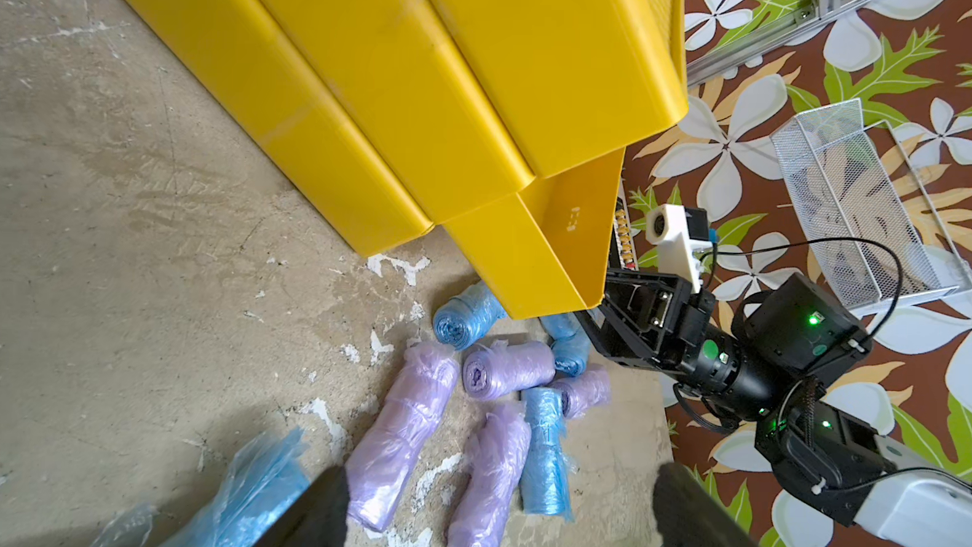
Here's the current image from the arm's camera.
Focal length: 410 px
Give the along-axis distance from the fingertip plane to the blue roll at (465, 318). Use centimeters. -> Roughly 19.9 centimeters ahead of the tips.
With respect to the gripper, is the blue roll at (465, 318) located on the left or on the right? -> left
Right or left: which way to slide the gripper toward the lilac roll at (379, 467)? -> For the lilac roll at (379, 467), it's left.
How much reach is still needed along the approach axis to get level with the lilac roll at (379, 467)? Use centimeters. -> Around 9.6 centimeters forward.
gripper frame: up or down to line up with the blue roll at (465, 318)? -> It's down in the gripper's frame.
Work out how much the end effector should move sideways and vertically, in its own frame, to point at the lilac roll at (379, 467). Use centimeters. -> It's 7.3 centimeters left and 11.8 centimeters down.
